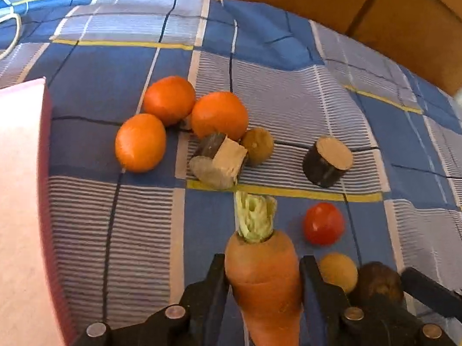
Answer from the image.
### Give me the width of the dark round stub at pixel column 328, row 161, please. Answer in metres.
0.041 metres

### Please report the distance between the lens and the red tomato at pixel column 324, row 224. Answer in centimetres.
17.1 centimetres

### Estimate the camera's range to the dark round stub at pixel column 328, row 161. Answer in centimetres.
19.1 centimetres

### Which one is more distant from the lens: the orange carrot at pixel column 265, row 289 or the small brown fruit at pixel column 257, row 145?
the small brown fruit

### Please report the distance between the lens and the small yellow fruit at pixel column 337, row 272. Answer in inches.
6.2 inches

